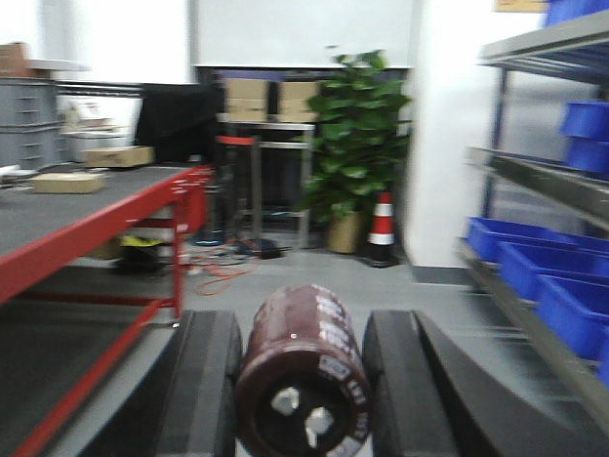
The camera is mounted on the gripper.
depth of the dark brown cylindrical capacitor at (302, 385): 10 centimeters.
the surface at (356, 129) to the surface at (71, 162) dist: 152 centimeters.
deeper of the surface at (71, 162) and the surface at (354, 384): The surface at (71, 162).
